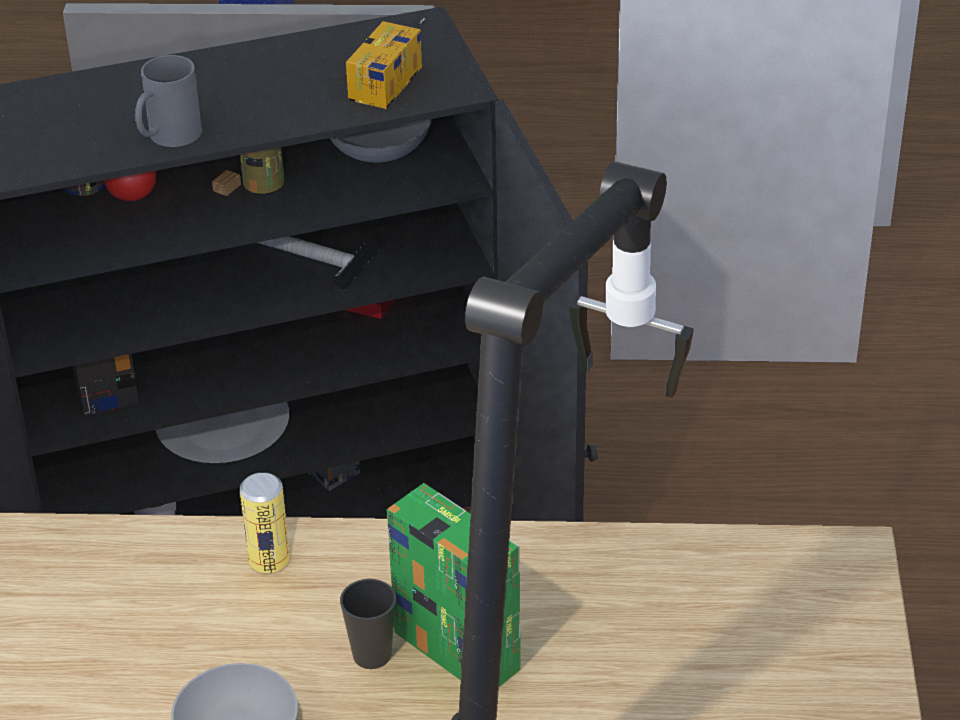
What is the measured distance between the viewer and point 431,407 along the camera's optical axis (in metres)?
3.770

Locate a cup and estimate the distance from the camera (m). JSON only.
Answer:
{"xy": [369, 621], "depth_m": 2.539}

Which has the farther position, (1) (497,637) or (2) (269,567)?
(2) (269,567)

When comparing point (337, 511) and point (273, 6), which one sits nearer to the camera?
point (337, 511)

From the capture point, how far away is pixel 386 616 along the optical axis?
8.357 feet

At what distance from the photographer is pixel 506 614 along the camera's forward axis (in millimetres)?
2515

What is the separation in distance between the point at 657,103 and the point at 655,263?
1.159 feet

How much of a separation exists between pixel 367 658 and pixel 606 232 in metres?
0.695

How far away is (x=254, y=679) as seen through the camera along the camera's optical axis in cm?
256.6

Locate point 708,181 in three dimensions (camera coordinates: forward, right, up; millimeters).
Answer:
(3860, 413, 322)

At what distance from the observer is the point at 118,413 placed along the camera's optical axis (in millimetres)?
3518

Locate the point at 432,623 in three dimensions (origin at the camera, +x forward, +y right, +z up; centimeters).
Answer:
(257.2, -5.7, -31.7)

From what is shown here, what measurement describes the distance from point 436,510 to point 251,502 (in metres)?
0.271

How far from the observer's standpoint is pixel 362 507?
3819 mm

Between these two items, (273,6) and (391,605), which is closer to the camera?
(391,605)

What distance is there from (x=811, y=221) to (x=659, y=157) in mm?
314

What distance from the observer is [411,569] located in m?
2.544

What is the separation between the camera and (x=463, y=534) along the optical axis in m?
2.482
